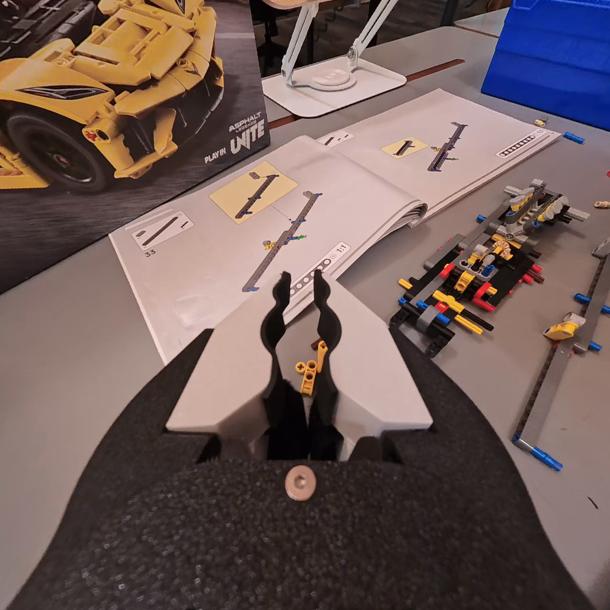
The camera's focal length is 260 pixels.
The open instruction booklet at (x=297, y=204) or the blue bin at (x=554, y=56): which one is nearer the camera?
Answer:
Pretty sure it's the open instruction booklet.
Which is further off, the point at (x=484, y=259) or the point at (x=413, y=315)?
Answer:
That's the point at (x=484, y=259).
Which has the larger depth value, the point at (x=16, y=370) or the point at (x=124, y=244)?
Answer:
The point at (x=124, y=244), by depth.
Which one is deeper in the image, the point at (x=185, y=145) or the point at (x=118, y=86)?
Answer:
The more distant is the point at (x=185, y=145).
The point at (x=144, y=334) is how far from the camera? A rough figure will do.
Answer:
That's 205 mm.
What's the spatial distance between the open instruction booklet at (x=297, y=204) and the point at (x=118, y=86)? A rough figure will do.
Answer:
171 mm
